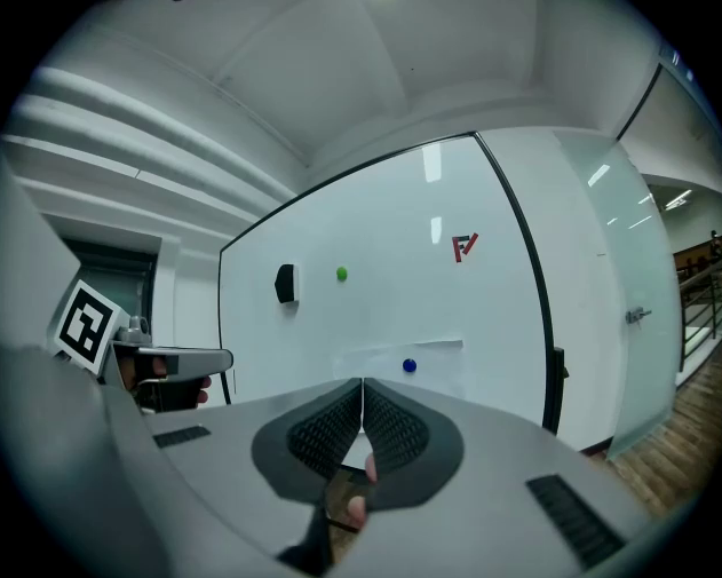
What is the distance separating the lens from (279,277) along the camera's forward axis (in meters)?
0.487

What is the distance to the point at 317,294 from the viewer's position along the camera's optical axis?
47.2 cm

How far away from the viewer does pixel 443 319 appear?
0.335 metres

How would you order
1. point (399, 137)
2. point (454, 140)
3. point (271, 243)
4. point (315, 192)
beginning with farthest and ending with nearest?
1. point (399, 137)
2. point (271, 243)
3. point (315, 192)
4. point (454, 140)

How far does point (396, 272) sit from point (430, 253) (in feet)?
0.288

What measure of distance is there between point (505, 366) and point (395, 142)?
74.90 inches

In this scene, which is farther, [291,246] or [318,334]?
[291,246]

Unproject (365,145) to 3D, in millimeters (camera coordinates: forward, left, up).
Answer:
(1499, -47, 1485)

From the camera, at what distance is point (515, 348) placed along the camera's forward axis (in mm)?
266

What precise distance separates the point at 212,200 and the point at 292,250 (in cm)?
85.7

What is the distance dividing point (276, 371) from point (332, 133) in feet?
7.849

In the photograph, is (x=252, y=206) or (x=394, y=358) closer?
(x=394, y=358)

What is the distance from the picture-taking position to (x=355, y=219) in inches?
17.68

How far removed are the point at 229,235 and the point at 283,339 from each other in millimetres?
993

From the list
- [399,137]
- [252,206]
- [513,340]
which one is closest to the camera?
[513,340]

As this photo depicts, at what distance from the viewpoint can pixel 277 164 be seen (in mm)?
1416

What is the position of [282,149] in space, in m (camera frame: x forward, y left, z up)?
(1.491, 0.858, 1.524)

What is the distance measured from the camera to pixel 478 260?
1.040 feet

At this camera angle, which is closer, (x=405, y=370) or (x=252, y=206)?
(x=405, y=370)

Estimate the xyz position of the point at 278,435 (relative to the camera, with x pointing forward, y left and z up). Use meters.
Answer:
(0.047, 0.029, -0.052)

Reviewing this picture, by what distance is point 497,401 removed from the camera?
0.264m

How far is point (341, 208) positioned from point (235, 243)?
605mm

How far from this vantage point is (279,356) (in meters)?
0.512
